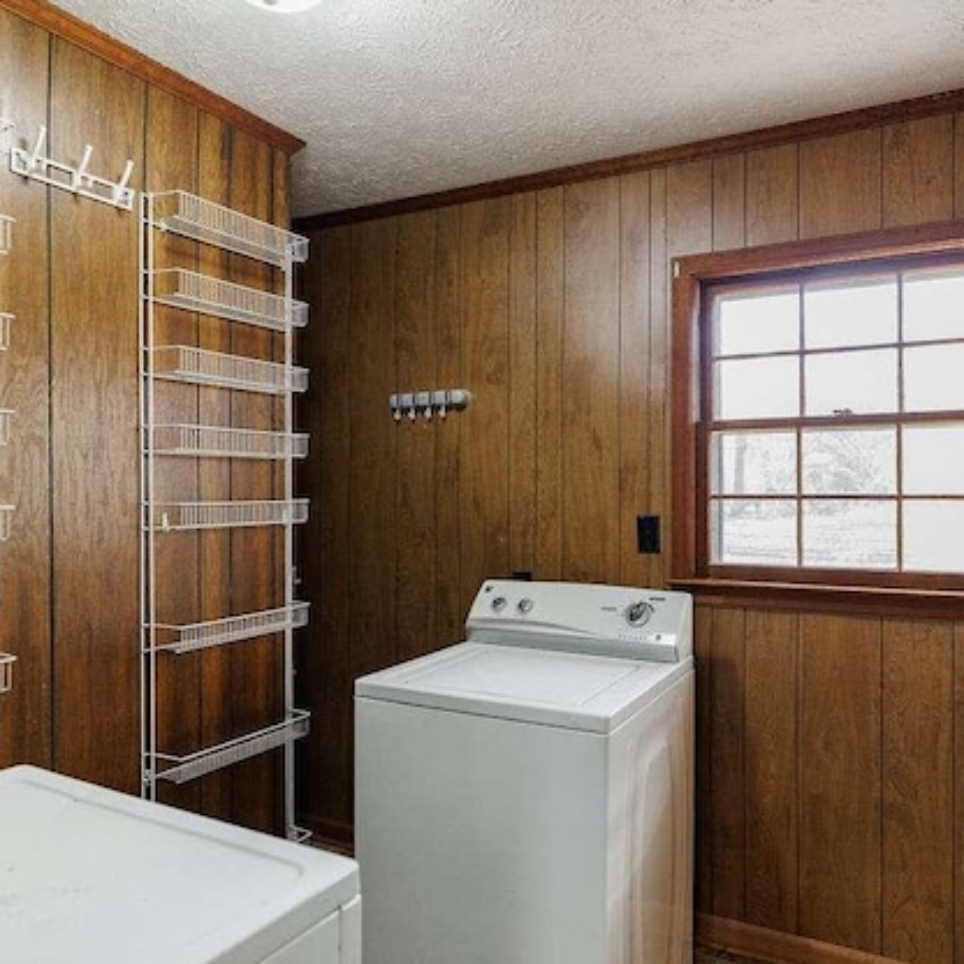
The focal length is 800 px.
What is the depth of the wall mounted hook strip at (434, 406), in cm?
292.6
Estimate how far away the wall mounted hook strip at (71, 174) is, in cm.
189.7
